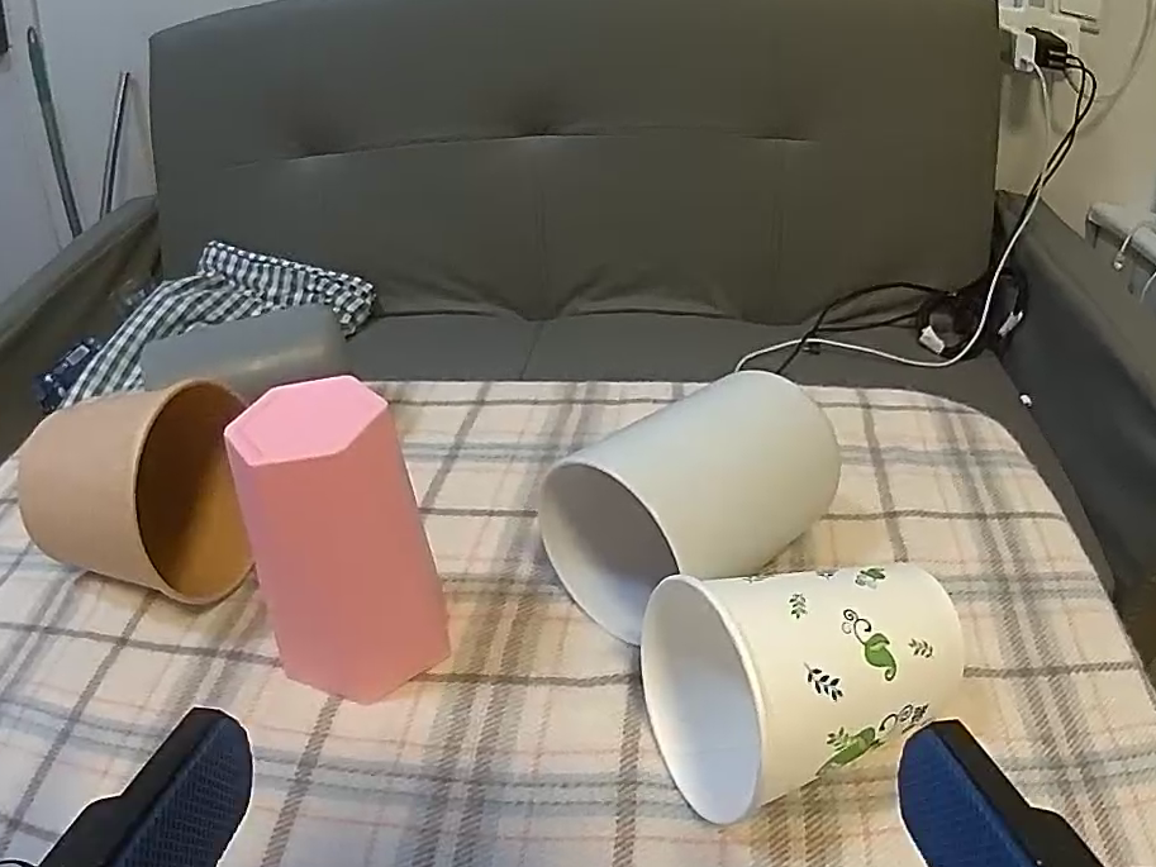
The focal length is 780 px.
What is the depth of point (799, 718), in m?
0.18
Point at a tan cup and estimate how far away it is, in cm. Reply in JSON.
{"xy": [124, 491], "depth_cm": 24.7}
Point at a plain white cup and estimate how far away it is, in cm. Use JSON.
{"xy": [716, 480], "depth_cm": 25.1}
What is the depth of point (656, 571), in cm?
29.9
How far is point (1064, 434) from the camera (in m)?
0.71
